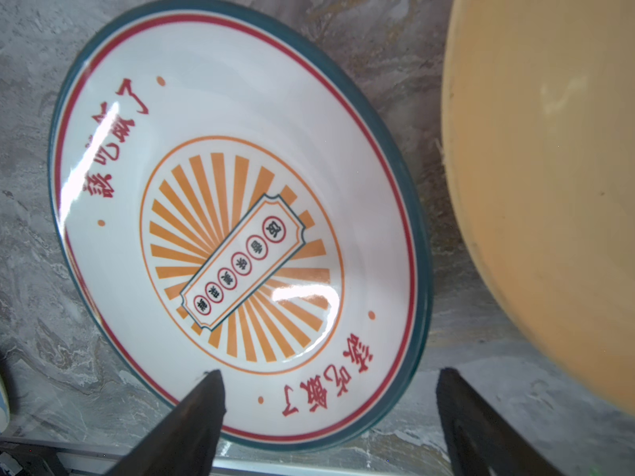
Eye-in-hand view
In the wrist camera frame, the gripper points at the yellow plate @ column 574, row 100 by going up.
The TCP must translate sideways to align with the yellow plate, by 76 mm right.
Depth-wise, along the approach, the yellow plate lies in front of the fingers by 27 mm.
